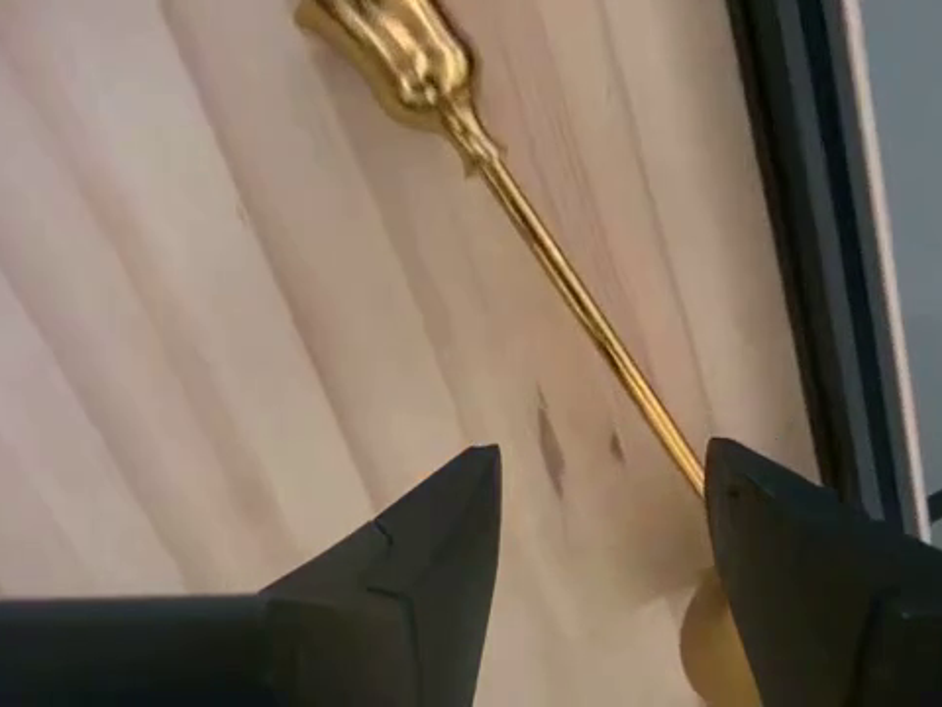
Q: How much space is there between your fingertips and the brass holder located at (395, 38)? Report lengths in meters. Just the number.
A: 0.099
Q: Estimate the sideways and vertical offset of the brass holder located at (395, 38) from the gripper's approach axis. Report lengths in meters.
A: left by 0.044; up by 0.072
